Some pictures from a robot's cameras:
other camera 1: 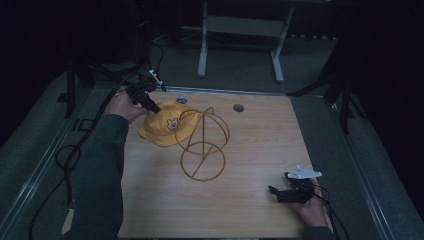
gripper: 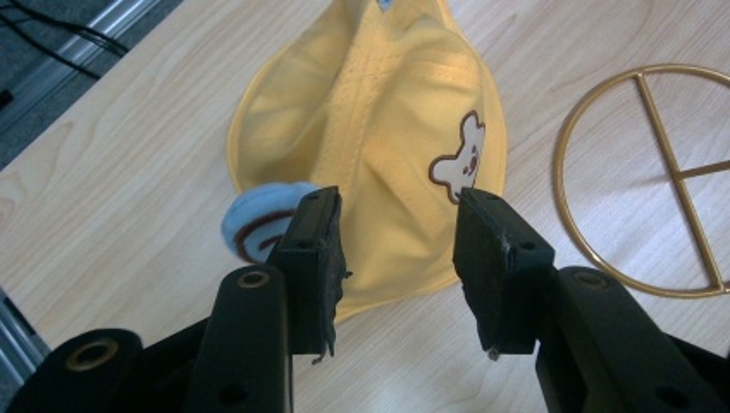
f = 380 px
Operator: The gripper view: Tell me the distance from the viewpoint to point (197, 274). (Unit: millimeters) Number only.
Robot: 269
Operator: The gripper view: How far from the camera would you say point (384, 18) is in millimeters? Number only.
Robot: 148
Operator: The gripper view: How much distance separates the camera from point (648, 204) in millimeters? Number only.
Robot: 252
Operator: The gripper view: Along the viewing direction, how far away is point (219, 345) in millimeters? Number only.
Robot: 56
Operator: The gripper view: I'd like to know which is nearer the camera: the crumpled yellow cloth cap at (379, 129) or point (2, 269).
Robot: crumpled yellow cloth cap at (379, 129)
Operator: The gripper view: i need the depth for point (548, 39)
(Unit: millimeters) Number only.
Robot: 269
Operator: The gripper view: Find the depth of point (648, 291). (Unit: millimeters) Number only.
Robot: 244
